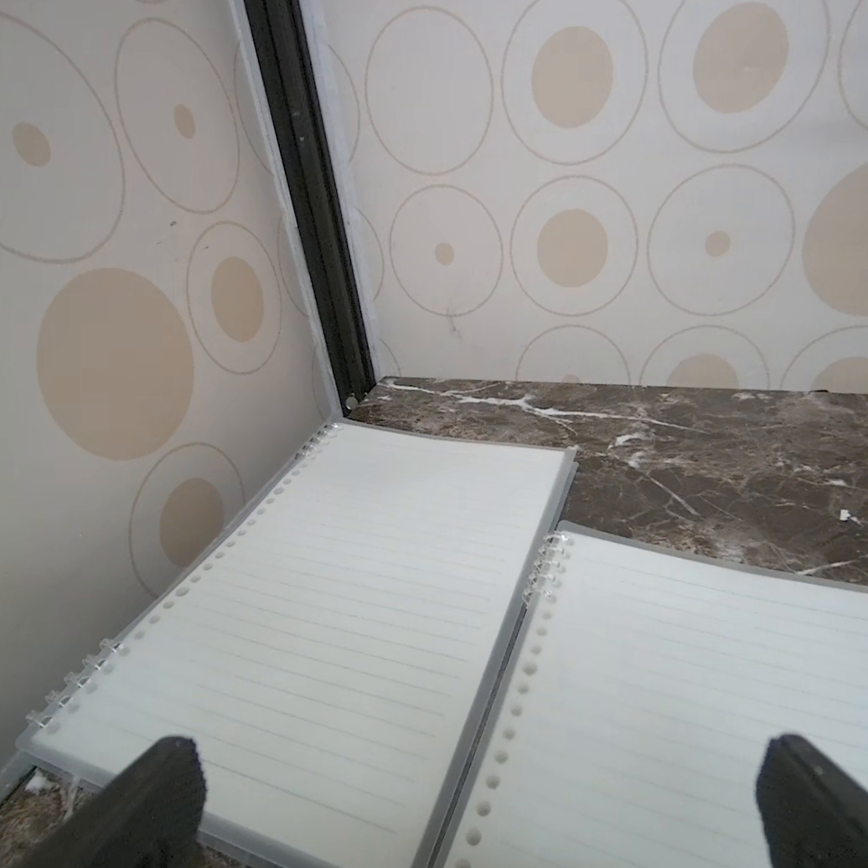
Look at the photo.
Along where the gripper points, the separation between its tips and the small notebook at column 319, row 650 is 0.13 m.
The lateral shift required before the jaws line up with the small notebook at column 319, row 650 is 0.07 m to the left.
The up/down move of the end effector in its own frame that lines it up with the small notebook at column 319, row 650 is 0.11 m down.
